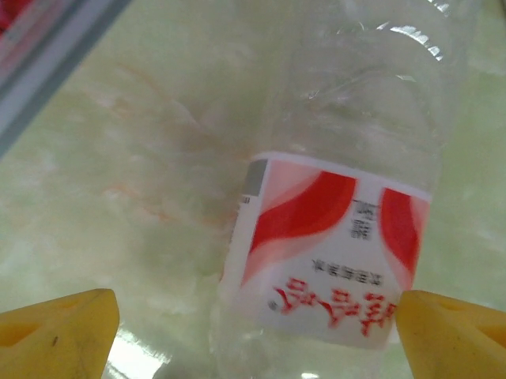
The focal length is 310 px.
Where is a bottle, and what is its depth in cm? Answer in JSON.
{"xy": [341, 178], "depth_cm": 8.6}
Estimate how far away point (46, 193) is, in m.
0.14
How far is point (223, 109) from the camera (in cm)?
14.7
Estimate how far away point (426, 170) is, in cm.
15.3
